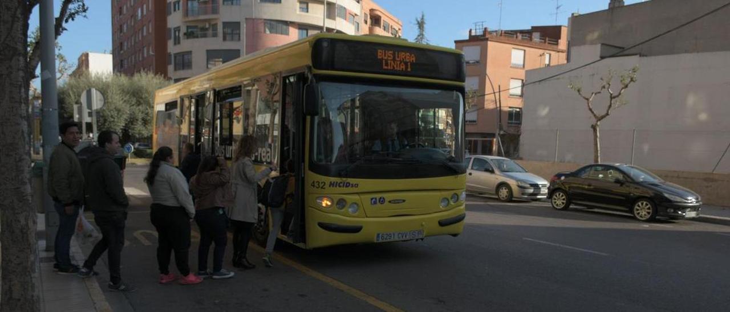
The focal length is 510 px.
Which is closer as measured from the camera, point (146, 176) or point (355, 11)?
point (146, 176)

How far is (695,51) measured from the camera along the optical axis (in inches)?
1073

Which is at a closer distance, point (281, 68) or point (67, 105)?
point (281, 68)

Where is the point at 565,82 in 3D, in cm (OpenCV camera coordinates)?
(1232, -450, 3142)

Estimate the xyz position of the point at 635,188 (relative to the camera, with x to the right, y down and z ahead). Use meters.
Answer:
(6.94, 0.84, 13.11)

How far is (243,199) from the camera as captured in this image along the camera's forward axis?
6.22 meters

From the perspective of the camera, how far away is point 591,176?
47.0 feet

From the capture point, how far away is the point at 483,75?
4934 cm

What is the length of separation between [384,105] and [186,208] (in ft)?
8.95

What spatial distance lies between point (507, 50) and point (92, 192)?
48.9 metres

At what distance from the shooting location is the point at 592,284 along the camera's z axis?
20.4ft

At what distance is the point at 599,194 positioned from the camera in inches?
547

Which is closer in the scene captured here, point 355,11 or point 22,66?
point 22,66

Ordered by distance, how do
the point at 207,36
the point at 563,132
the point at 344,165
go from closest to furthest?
the point at 344,165 < the point at 563,132 < the point at 207,36

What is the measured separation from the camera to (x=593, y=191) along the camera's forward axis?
14039 millimetres

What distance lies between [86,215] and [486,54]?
42979 millimetres

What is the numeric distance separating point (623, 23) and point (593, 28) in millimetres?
1813

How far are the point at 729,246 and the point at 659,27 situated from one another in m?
23.2

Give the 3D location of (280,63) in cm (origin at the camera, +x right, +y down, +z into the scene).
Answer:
(-116, -128, 705)

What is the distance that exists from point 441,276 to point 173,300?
315 cm

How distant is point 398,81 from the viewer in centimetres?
674

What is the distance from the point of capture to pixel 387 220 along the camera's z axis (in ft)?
21.4

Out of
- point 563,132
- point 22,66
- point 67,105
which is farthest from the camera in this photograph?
point 67,105
